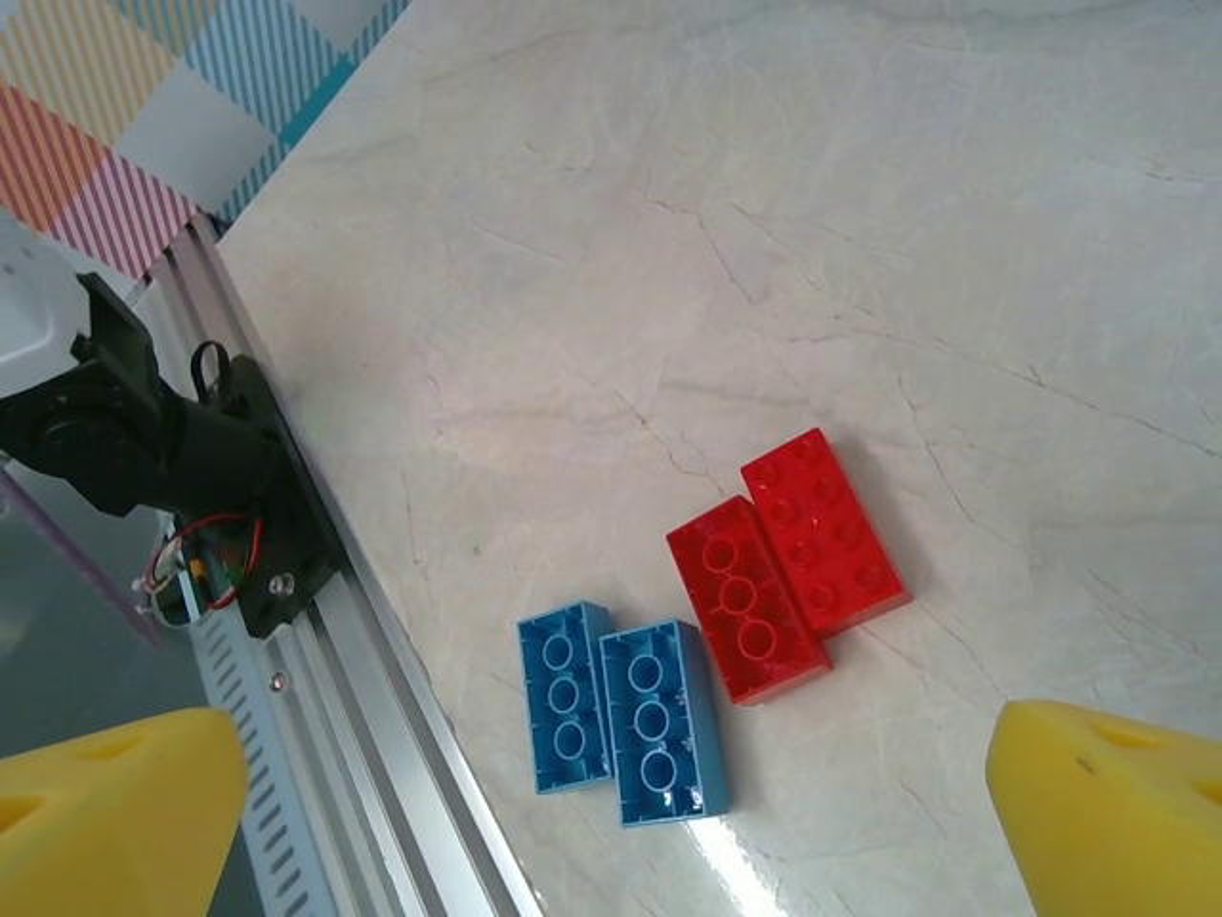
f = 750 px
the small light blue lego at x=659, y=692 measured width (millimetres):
35
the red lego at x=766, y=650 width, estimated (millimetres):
31
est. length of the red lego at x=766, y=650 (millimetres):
65
